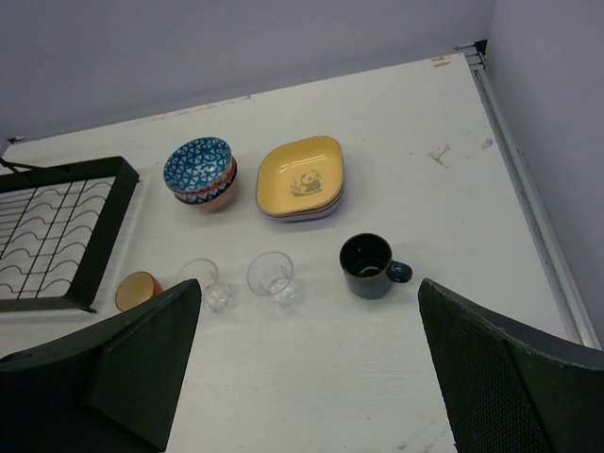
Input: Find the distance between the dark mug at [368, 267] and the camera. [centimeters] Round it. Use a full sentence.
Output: Measured from the camera, the dark mug at [368, 267] is 50 cm away.
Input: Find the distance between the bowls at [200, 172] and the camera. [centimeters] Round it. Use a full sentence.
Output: Measured from the camera, the bowls at [200, 172] is 65 cm away.
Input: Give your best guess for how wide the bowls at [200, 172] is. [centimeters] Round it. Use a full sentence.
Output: The real-world width of the bowls at [200, 172] is close to 12 cm.
